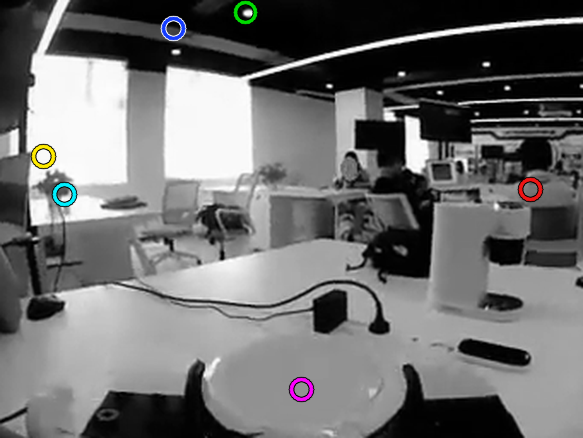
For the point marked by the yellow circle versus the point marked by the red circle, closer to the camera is the point marked by the red circle.
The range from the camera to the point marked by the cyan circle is 2.78m.
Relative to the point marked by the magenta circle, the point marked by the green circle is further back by 3.75m.
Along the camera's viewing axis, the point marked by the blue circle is 4.03m out.
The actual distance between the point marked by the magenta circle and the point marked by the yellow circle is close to 4.87m.
